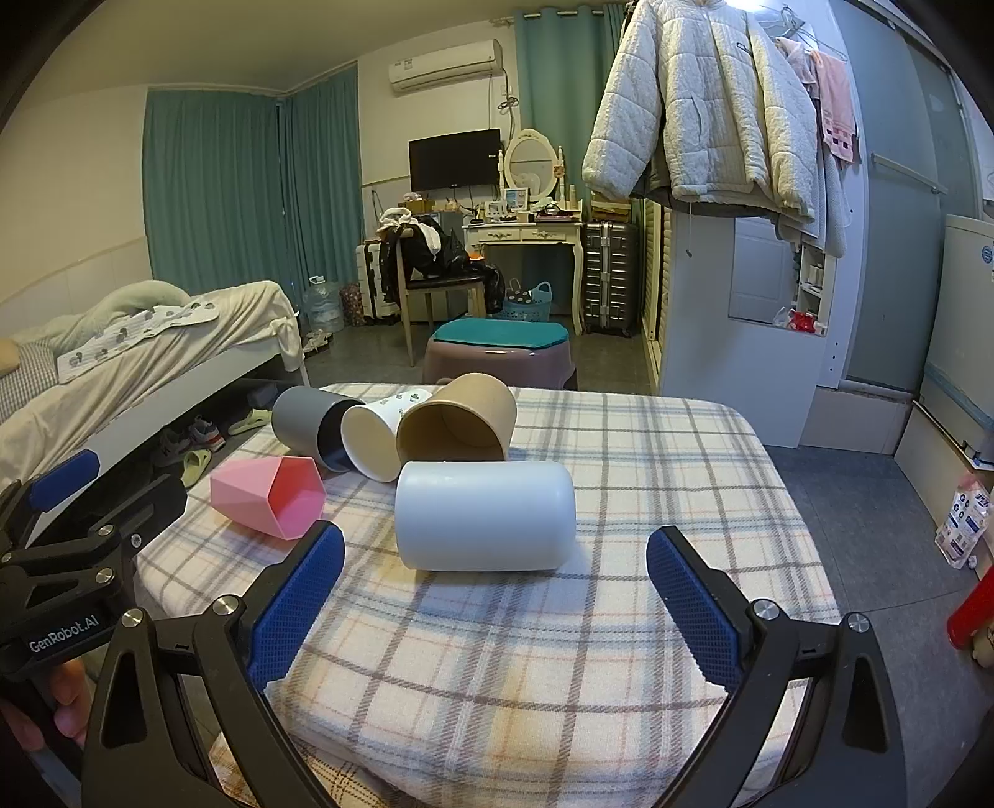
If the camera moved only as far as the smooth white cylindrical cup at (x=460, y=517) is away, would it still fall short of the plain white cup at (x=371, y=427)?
yes
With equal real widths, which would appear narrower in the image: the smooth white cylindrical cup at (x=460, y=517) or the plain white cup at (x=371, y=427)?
the plain white cup
